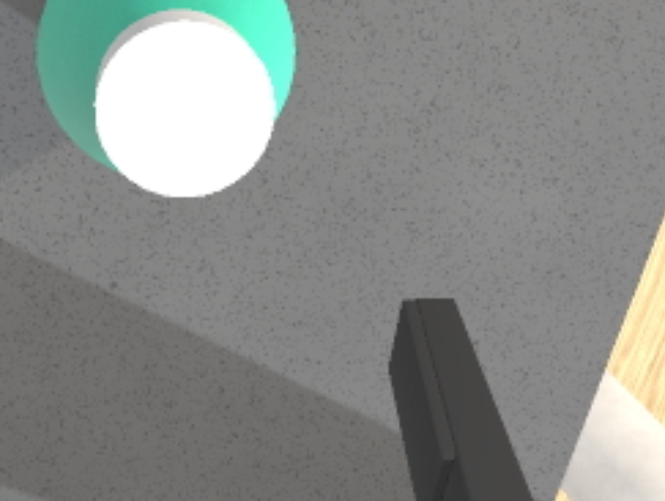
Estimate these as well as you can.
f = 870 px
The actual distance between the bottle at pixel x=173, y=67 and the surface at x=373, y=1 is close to 170 millimetres.
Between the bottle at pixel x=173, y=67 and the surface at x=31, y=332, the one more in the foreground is the bottle at pixel x=173, y=67.
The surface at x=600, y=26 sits 319 millimetres from the camera.
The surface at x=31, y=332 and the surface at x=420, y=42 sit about 175 millimetres from each other.
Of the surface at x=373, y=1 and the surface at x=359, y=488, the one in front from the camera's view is the surface at x=373, y=1.
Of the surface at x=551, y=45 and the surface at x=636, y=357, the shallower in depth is the surface at x=551, y=45.
